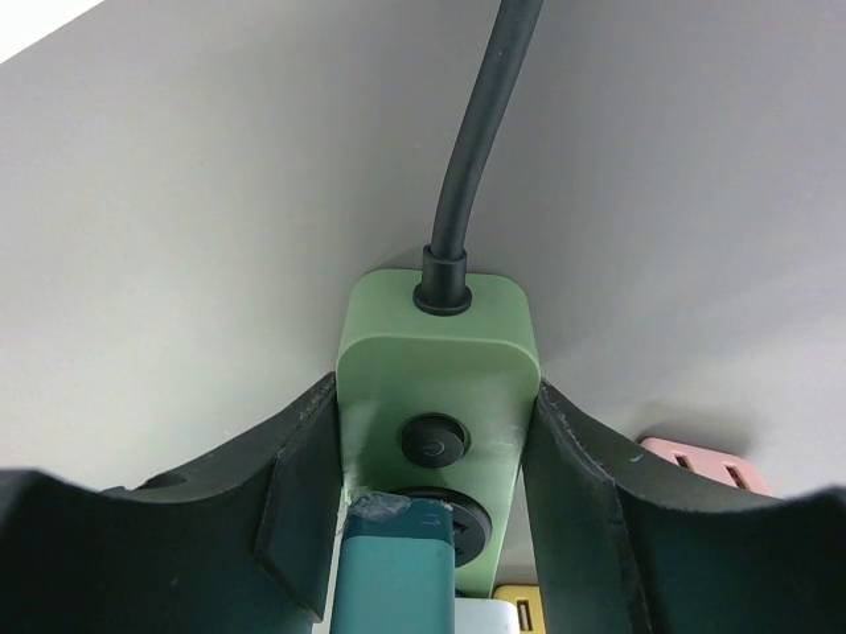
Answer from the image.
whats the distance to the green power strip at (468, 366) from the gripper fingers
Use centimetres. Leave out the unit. 4.0
